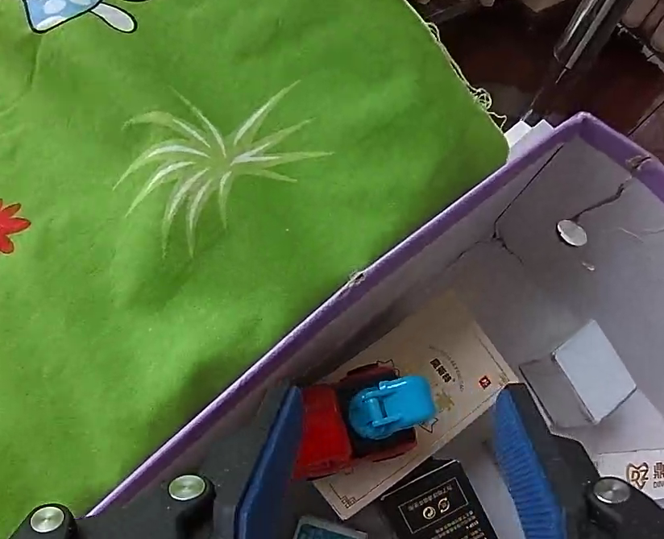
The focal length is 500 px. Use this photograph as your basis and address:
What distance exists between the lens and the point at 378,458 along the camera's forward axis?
0.178 m

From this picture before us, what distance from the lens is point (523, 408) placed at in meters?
0.102

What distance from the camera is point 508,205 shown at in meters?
0.249

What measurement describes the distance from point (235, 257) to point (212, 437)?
5.4cm

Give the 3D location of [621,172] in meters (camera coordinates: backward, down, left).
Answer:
(-0.184, -0.042, -0.123)

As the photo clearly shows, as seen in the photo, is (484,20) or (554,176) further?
(484,20)

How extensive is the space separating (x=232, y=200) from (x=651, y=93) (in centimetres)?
145.0

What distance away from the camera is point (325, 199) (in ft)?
0.536

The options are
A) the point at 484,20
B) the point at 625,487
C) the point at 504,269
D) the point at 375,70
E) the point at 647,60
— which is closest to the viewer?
the point at 625,487

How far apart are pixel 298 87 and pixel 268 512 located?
0.143m

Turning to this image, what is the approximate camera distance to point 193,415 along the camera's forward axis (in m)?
0.136

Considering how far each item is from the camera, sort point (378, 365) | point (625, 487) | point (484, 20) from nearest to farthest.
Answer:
point (625, 487)
point (378, 365)
point (484, 20)

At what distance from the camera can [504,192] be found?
0.190 meters

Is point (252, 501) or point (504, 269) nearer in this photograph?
point (252, 501)

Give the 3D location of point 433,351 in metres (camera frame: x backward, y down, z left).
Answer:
(-0.202, 0.034, -0.042)

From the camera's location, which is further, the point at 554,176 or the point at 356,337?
the point at 554,176

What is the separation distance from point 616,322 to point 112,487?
253 mm

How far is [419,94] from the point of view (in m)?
0.176

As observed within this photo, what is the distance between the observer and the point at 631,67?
1.170m

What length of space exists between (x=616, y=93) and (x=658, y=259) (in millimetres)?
1202

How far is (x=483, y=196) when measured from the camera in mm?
165

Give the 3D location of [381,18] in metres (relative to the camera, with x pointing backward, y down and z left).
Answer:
(-0.174, -0.097, -0.017)

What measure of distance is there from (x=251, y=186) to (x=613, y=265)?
0.598 feet
